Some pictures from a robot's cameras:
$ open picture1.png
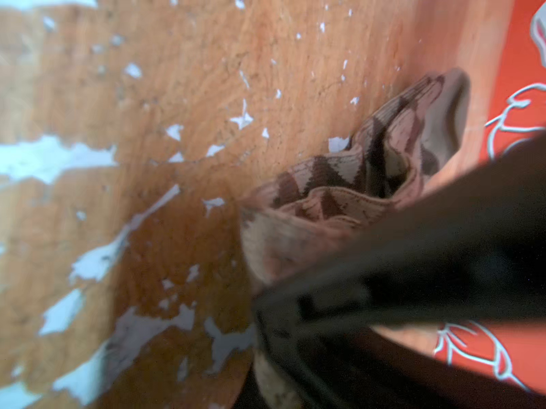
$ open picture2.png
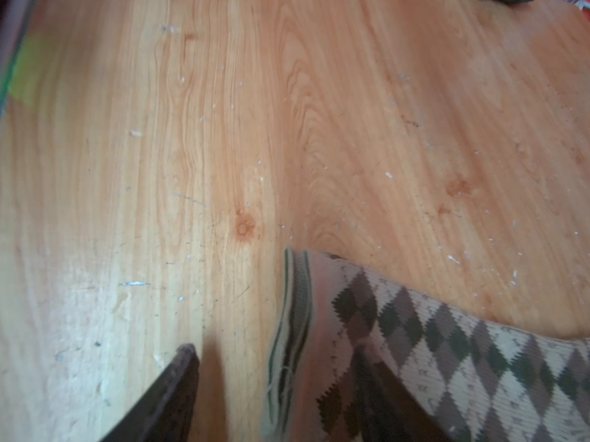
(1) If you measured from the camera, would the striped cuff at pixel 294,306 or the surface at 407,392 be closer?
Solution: The surface at 407,392
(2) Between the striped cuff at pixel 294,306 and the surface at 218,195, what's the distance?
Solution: 6.7 centimeters
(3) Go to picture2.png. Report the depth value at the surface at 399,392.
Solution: 6.9 centimeters
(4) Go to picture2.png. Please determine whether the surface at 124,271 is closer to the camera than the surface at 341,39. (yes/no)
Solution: Yes
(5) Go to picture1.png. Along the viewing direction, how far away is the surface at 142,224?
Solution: 6.3 centimeters
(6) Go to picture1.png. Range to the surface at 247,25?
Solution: 7.1 centimeters
